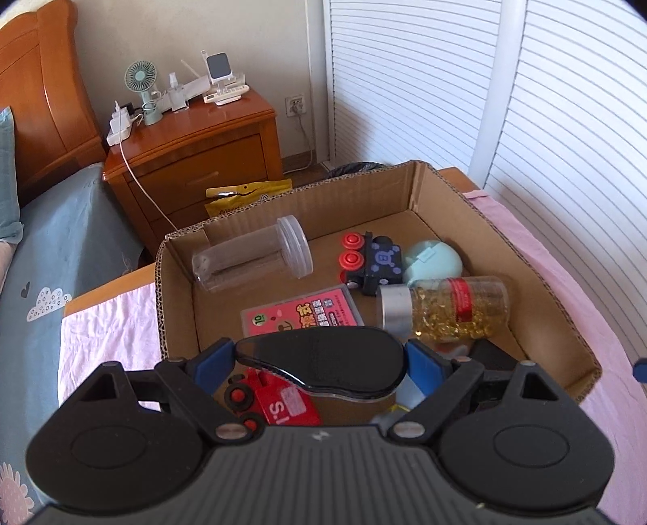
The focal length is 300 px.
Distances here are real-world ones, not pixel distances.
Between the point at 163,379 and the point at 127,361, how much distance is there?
0.207 m

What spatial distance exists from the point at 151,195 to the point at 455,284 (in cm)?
75.7

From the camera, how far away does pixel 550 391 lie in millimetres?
66

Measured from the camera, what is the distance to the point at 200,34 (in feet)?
2.329

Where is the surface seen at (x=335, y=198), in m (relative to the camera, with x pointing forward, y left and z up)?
(0.264, -0.014, 0.065)

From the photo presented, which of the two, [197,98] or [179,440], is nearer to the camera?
[179,440]

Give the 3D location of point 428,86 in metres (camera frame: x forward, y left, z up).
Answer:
(0.596, -0.262, 0.446)

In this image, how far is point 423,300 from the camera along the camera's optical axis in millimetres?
184

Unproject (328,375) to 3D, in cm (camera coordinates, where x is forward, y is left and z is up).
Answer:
(13.1, -0.4, -4.7)

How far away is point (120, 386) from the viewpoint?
0.069m

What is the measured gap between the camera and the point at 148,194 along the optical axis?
0.678m

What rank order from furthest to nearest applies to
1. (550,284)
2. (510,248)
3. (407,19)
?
1. (407,19)
2. (550,284)
3. (510,248)

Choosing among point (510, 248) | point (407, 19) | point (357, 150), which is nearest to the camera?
point (510, 248)

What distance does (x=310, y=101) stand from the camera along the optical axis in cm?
109.2

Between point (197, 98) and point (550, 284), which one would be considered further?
point (197, 98)

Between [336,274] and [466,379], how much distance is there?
0.188m

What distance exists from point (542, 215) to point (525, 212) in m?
0.042

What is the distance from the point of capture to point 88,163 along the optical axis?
2.162 feet

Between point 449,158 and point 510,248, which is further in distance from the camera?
point 449,158

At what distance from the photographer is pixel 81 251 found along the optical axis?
0.458m

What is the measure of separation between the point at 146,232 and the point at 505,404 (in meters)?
0.898

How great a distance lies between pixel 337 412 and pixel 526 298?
0.159 metres

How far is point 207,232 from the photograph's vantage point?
0.774ft
